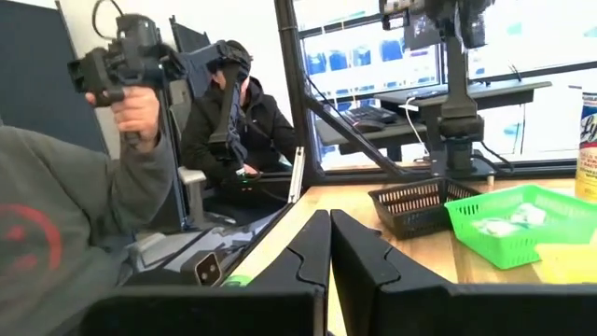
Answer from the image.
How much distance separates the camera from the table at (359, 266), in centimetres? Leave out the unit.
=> 6.7
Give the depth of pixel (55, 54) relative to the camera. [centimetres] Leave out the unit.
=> 189.5
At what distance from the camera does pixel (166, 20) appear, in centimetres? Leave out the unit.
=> 263.8
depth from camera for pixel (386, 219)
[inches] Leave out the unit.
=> 19.6
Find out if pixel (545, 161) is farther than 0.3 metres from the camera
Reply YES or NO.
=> YES
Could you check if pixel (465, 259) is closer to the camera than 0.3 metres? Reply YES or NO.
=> NO
